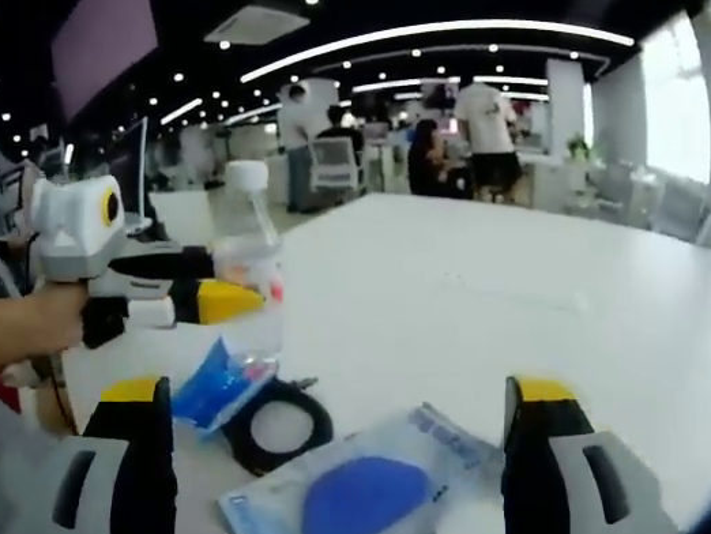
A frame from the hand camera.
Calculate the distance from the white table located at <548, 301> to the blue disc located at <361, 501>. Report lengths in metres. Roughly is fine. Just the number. 0.4
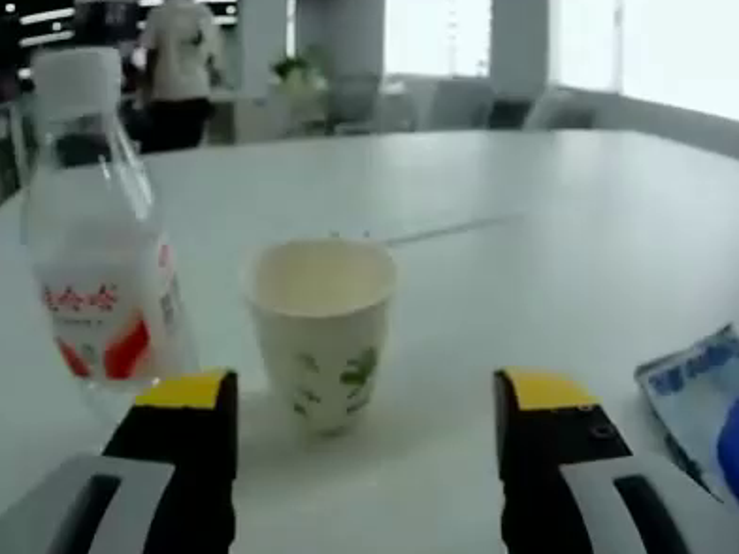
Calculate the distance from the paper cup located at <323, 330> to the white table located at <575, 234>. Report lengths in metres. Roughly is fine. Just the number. 0.4
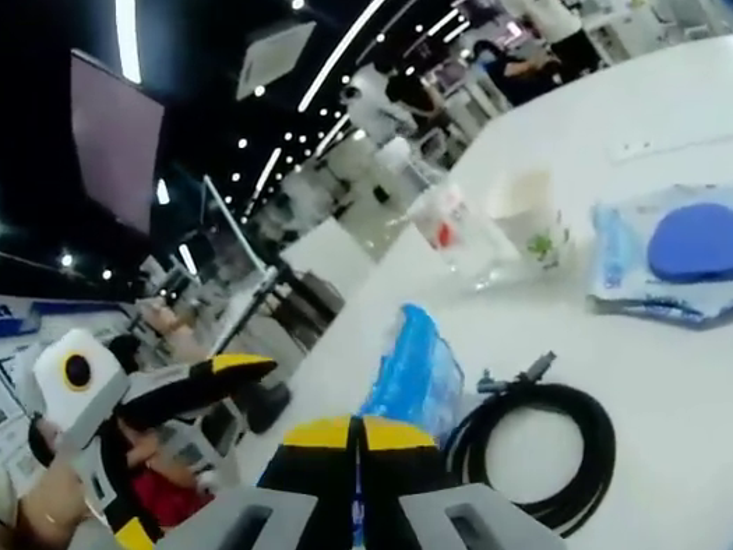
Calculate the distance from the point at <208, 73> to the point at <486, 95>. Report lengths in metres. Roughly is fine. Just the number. 3.1
